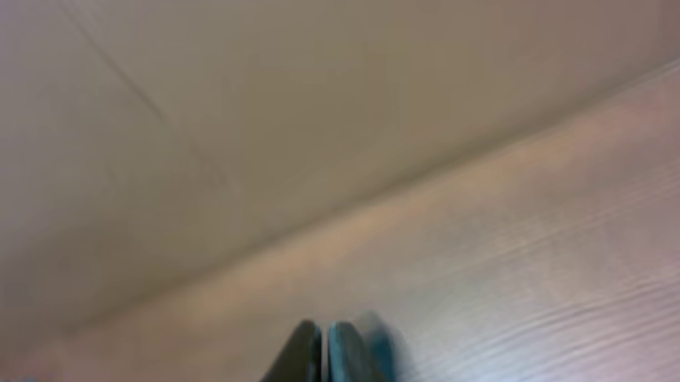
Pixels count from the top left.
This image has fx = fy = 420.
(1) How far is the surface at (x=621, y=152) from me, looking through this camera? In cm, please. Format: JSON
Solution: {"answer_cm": 53.8}
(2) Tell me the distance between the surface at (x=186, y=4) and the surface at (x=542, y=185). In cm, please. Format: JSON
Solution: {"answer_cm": 47.4}
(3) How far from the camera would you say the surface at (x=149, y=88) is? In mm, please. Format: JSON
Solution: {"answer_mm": 450}
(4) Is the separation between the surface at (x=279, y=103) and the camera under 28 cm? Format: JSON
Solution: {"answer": false}
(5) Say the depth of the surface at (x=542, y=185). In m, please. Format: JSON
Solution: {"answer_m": 0.553}
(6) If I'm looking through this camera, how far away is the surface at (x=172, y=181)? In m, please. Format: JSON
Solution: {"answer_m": 0.546}
